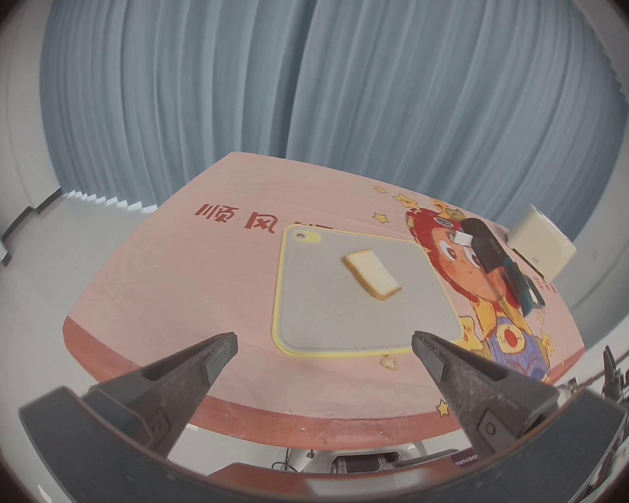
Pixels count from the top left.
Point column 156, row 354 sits fourteen centimetres from the camera.
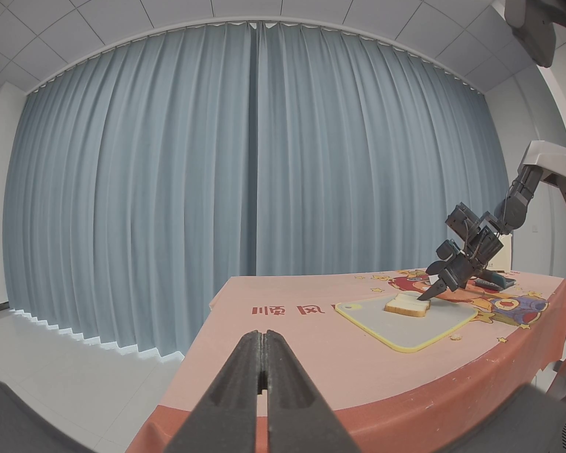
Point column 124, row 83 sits one hundred nine centimetres from the camera.
